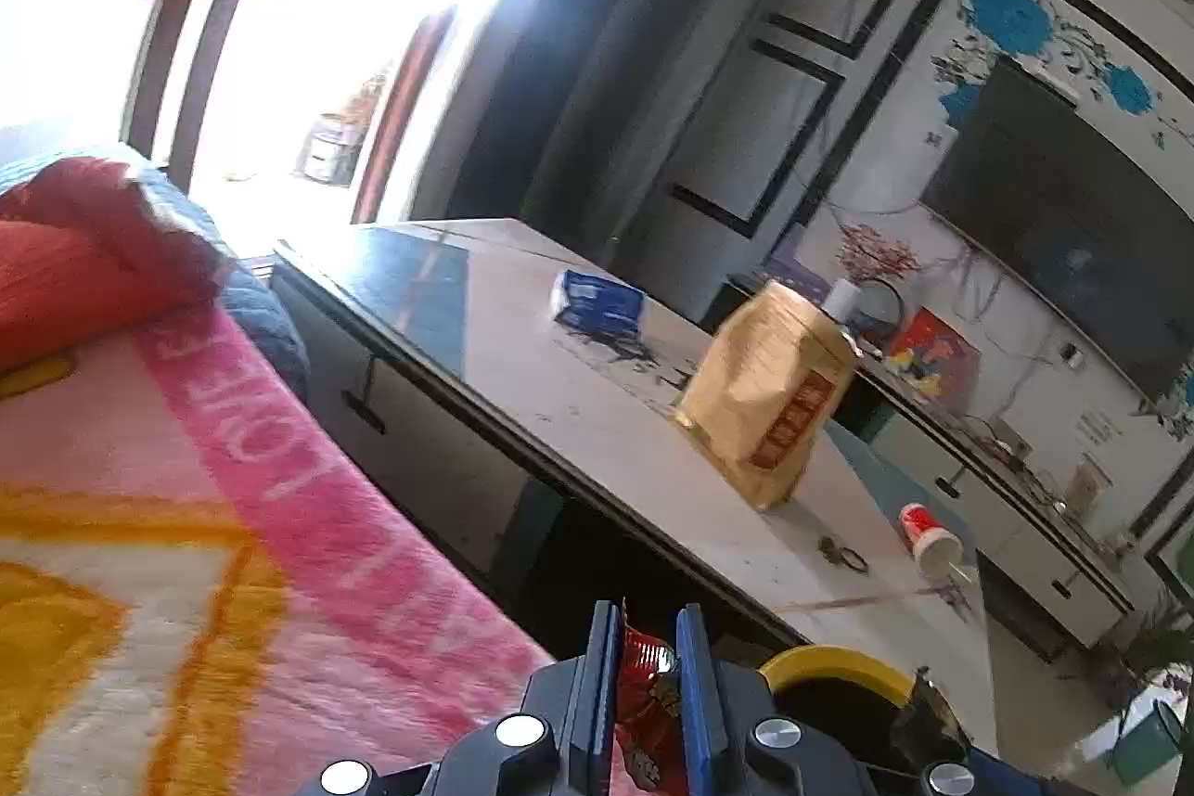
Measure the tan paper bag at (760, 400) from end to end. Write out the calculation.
Physical size ≈ 24.9 cm
Edge pixels: (721, 471), (814, 304)
Size in the image = √((814 − 721)² + (471 − 304)²) = 191 px
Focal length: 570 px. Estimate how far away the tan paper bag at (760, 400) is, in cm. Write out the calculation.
Distance from the camera = focal length × physical size ÷ size in the image = 570 × 24.9 ÷ 191 = 74.3 cm
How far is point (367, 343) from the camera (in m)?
0.697
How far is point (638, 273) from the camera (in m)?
2.344
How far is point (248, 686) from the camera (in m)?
0.174
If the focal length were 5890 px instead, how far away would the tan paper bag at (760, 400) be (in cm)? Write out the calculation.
Distance from the camera = focal length × physical size ÷ size in the image = 5890 × 24.9 ÷ 191 = 767.9 cm
